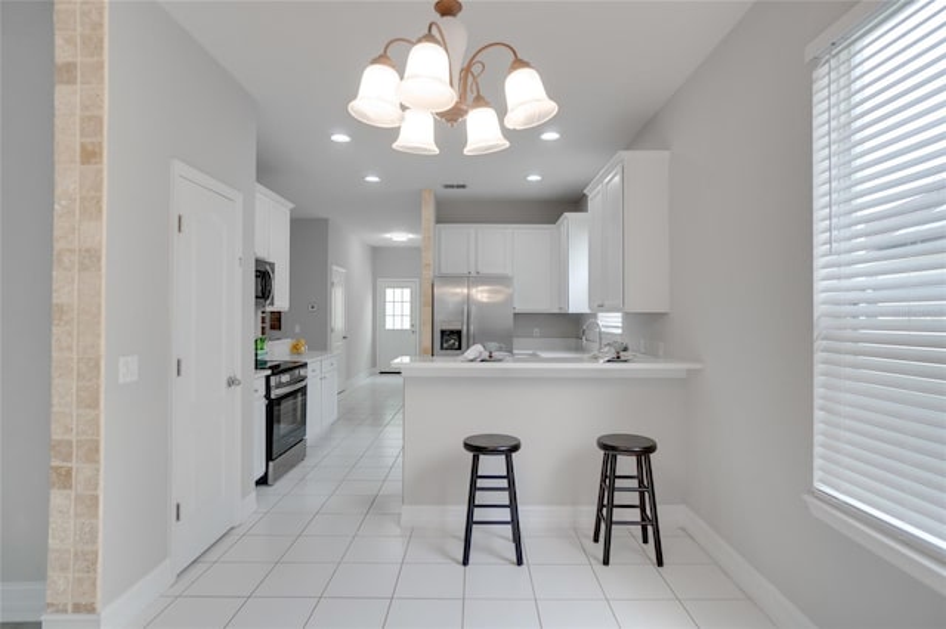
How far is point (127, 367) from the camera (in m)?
2.279
